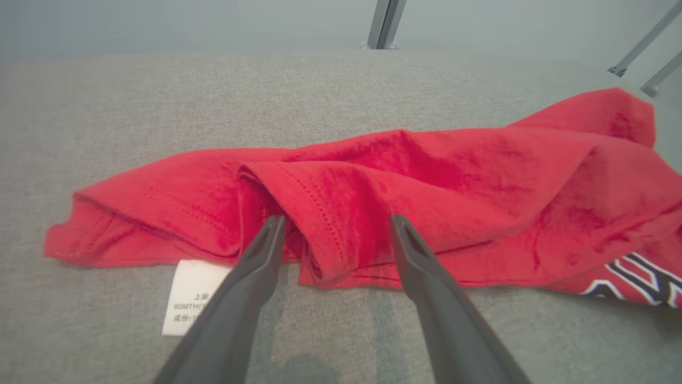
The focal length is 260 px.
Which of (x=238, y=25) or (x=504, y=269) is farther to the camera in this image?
(x=238, y=25)

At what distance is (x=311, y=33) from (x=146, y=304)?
57.1 centimetres

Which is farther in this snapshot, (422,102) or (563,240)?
(422,102)

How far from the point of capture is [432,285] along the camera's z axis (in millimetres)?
72

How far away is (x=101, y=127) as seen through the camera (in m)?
0.17

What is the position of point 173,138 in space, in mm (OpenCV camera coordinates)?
(-110, -43, 168)

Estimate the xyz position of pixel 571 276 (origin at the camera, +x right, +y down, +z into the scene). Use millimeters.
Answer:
(122, 38, 135)

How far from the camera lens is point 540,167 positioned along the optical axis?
120mm

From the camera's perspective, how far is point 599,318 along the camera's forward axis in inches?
5.67

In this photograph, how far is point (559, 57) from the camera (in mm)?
801

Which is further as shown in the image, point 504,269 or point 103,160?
point 103,160

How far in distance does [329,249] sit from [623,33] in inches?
50.52

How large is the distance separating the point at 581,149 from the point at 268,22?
1.778ft

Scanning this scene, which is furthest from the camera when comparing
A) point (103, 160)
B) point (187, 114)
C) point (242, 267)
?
point (187, 114)

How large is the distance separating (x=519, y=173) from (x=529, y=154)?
0.035 feet

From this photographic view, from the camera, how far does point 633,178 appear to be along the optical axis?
140 millimetres

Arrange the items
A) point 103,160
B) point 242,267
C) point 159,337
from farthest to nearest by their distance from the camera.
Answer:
point 103,160 → point 159,337 → point 242,267

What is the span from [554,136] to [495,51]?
2.543ft

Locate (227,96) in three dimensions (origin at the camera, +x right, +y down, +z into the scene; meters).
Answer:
(-0.090, -0.084, 0.203)

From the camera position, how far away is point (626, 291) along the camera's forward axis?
5.07 inches

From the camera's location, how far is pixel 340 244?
0.11 m

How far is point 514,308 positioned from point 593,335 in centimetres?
5.0

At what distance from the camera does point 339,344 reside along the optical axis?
115 millimetres
